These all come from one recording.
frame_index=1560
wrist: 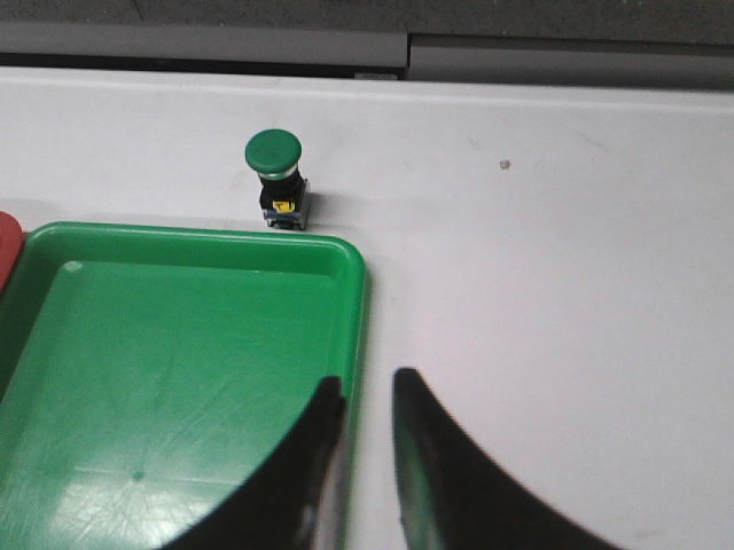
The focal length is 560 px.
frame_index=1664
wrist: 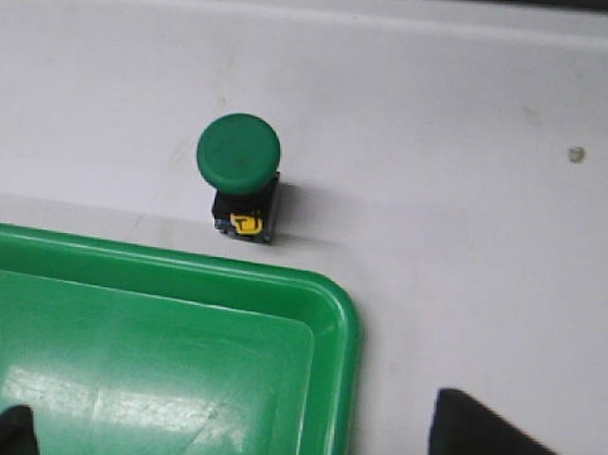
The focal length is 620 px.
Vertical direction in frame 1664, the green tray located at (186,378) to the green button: up.
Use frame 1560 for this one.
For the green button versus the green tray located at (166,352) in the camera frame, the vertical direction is up.
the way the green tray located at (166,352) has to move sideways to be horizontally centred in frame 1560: right.
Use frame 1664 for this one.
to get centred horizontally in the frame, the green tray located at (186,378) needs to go right.
